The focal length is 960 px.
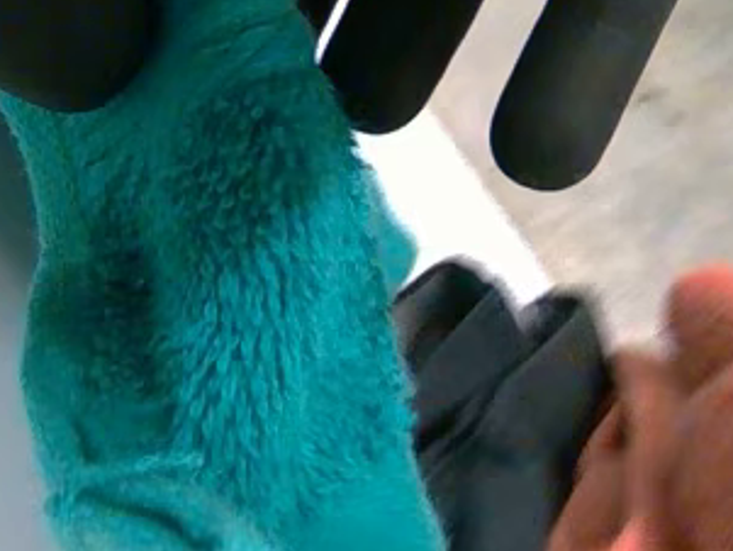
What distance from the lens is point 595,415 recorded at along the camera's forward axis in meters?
0.293

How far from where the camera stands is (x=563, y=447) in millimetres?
262

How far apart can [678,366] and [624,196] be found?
276 mm

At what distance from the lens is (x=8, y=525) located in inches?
7.18

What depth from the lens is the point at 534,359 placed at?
274 millimetres

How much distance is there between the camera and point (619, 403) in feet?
0.957

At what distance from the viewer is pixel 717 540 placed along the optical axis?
6.70 inches

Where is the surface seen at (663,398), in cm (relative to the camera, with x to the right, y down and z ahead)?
(7.6, 3.1, 26.5)

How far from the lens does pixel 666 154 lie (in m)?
0.542

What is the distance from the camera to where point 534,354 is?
280 mm

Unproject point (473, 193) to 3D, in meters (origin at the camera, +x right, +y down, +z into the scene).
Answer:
(0.060, -0.047, 0.558)

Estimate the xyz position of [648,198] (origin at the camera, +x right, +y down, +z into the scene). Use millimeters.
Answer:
(155, -44, 553)

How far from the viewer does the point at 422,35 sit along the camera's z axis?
0.445ft
